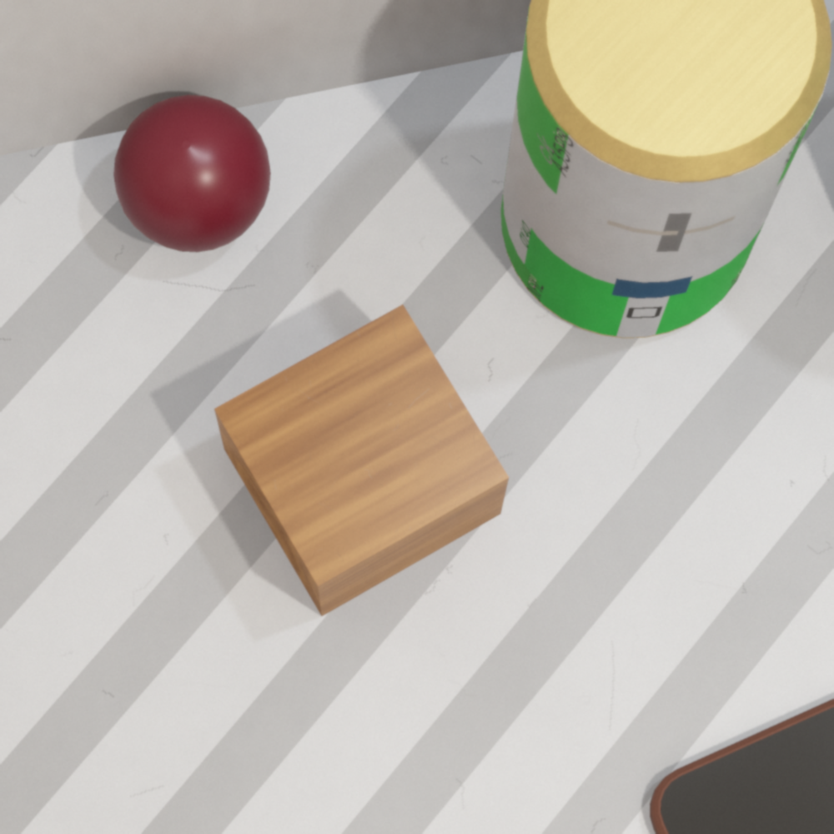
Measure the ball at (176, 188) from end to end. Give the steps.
Real size ~ 3.9 cm
Edge pixels: (136, 228), (247, 118)
Apparent size = sqrt((247 - 136)**2 + (228 - 118)**2) = 156 px
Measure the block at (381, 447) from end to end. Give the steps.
Real size ~ 5.8 cm
Edge pixels: (263, 515), (462, 401)
Apparent size = sqrt((462 - 263)**2 + (515 - 401)**2) = 229 px
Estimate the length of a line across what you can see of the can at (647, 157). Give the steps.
Real size ~ 6.5 cm
Edge pixels: (511, 139), (784, 177)
Apparent size = sqrt((784 - 511)**2 + (177 - 139)**2) = 276 px
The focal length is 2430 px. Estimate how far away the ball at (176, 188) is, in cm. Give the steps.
Distance from the camera = focal length * real size / apparent size = 2430 * 3.9 / 156 = 60.8 cm
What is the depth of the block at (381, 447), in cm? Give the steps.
Distance from the camera = focal length * real size / apparent size = 2430 * 5.8 / 229 = 61.5 cm
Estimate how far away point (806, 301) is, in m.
0.63
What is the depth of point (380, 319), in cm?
58.9
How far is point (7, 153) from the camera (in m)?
0.64
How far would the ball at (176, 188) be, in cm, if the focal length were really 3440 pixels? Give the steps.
Distance from the camera = focal length * real size / apparent size = 3440 * 3.9 / 156 = 86.0 cm
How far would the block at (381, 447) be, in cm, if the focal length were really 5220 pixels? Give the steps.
Distance from the camera = focal length * real size / apparent size = 5220 * 5.8 / 229 = 132.2 cm
